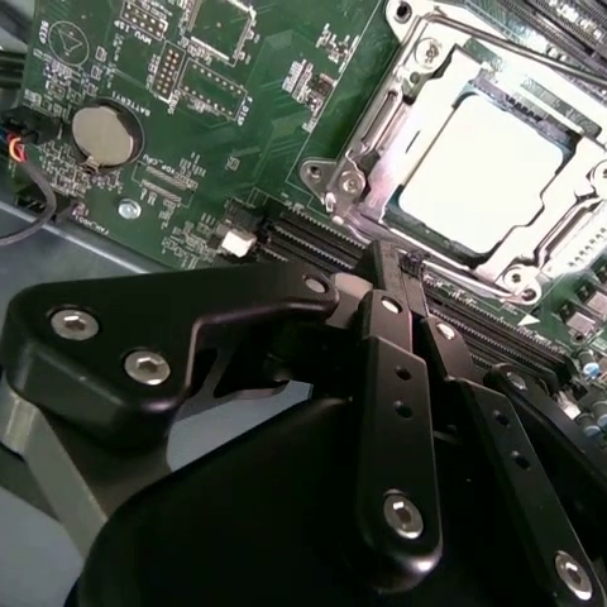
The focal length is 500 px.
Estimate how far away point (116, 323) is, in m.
0.075
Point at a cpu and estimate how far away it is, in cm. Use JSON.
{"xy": [479, 172], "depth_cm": 16.1}
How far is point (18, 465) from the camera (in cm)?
7.6
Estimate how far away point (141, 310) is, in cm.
8.0
